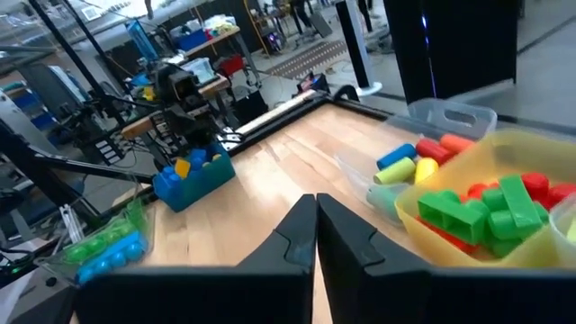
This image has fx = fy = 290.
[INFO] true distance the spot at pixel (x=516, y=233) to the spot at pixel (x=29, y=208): 315.4 centimetres.
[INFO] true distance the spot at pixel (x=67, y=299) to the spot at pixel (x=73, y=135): 191.4 centimetres.
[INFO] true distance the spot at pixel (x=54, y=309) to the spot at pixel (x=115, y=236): 15.8 centimetres.
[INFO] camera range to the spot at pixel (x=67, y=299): 56.2 centimetres.
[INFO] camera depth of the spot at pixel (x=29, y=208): 237.6 centimetres.
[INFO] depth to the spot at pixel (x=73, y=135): 206.4 centimetres.
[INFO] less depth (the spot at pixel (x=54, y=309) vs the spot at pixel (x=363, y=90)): The spot at pixel (x=54, y=309).
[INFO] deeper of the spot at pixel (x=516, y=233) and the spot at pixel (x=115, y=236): The spot at pixel (x=115, y=236).
